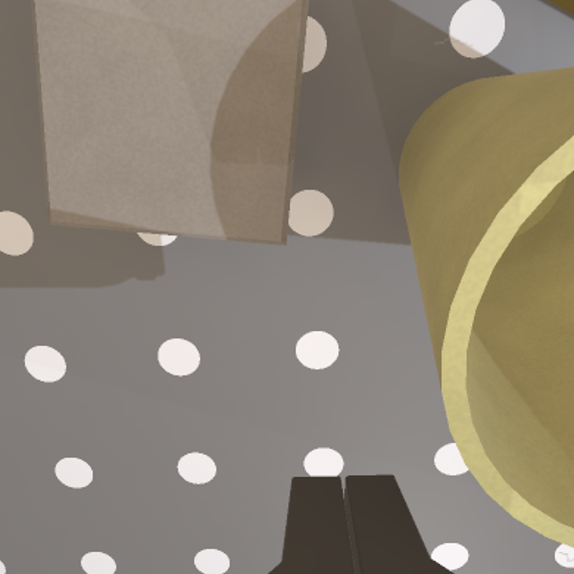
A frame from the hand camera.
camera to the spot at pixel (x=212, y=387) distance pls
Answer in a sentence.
The camera sees the spot at pixel (x=212, y=387) at a depth of 20.3 centimeters.
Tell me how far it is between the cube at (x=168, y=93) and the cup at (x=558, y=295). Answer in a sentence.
Taking depth into account, the cube at (x=168, y=93) and the cup at (x=558, y=295) are 10.0 centimeters apart.
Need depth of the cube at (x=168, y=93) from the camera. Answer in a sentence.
The depth of the cube at (x=168, y=93) is 11.9 centimeters.
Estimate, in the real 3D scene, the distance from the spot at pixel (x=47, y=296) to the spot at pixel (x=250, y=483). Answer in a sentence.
The spot at pixel (x=47, y=296) and the spot at pixel (x=250, y=483) sit about 9.6 centimeters from each other.
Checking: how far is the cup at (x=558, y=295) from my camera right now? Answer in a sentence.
The camera depth at the cup at (x=558, y=295) is 14.7 centimeters.
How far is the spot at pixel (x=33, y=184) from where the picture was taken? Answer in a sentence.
The distance between the camera and the spot at pixel (x=33, y=184) comes out to 17.8 centimeters.
